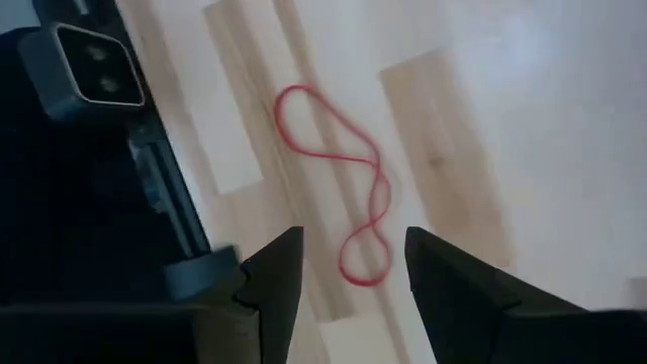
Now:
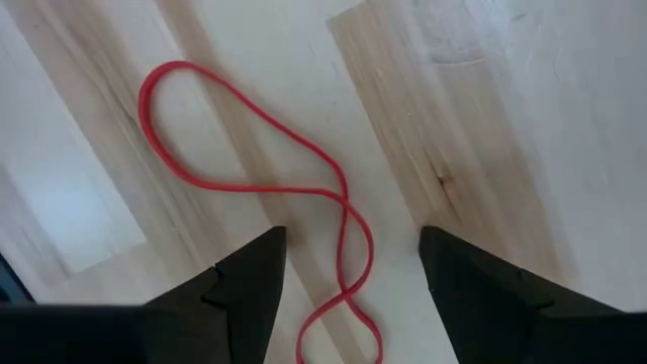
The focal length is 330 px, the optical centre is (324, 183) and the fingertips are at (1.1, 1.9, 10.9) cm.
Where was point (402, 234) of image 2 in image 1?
[410, 190]
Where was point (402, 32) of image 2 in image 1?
[418, 81]
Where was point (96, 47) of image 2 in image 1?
[257, 74]
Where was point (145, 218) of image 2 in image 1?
[264, 168]
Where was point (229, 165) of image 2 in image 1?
[317, 143]
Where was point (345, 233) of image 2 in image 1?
[375, 186]
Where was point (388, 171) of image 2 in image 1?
[403, 154]
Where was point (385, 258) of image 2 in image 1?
[397, 204]
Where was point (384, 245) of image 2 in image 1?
[397, 197]
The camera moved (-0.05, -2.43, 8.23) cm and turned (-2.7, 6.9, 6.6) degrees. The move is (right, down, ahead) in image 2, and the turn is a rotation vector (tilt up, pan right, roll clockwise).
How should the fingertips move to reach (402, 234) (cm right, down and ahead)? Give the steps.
Same point in image 1: (410, 190)
Lens distortion: small
Corrected for the turn = (410, 190) rotated by (2.7, -6.9, -6.6) degrees = (368, 167)
Shift in y = 167 − 234 = -67 px
Pixels from centre = 167 − 183 = -16 px
Depth = (focal length × move down − pixels from centre × move ahead) / shift = (330 × (-2.43) − (-16) × 8.23) / (-67) = (-801.9 − (-131.68)) / (-67) = -670.22 / (-67) = 10.0 cm
Right of the camera = (x − centre x) × depth / focal length = (402 − 324) × 10.0 / 330 = 2.4 cm
Down from the camera = (y − centre y) × depth / focal length = (234 − 183) × 10.0 / 330 = 1.5 cm
Offset = (right, down, depth) − fingertips = (2.4, 1.5, 10.0) − (1.1, 1.9, 10.9) = (1.3, -0.4, -0.9) cm
Between the fingers? yes
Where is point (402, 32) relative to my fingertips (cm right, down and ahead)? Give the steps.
Same point in image 1: (418, 81)
Lens distortion: small
Corrected for the turn = (418, 81) rotated by (2.7, -6.9, -6.6) degrees = (365, 59)
Shift in x = 365 − 402 = -37 px
Pixels from centre = 365 − 324 = 41 px
Depth = (focal length × move right − pixels from centre × move ahead) / shift = (330 × (-0.05) − 41 × 8.23) / (-37) = (-16.5 − 337.43) / (-37) = -353.93 / (-37) = 9.6 cm
Right of the camera = (x − centre x) × depth / focal length = (402 − 324) × 9.6 / 330 = 2.3 cm
Down from the camera = (y − centre y) × depth / focal length = (32 − 183) × 9.6 / 330 = -4.4 cm
Offset = (right, down, depth) − fingertips = (2.3, -4.4, 9.6) − (1.1, 1.9, 10.9) = (1.2, -6.3, -1.3) cm
Between the fingers? no
